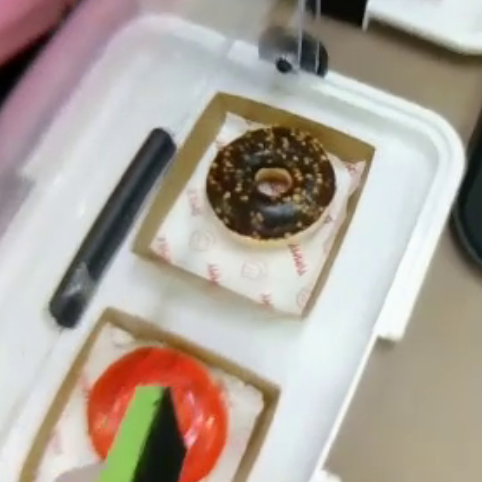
**distance camera the chocolate donut at [273, 179]
Report lengths in m.**
0.454 m

**Tell me the width of the chocolate donut at [273, 179] in the real world. Report lengths in m.**
0.092 m

